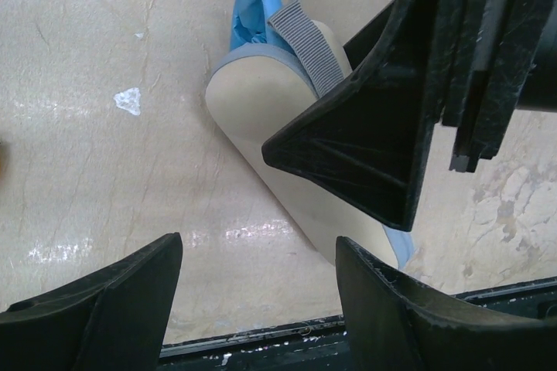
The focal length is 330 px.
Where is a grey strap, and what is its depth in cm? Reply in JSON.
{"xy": [289, 21], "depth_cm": 16.9}
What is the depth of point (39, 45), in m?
0.20
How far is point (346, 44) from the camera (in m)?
0.21
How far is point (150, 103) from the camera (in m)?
0.22
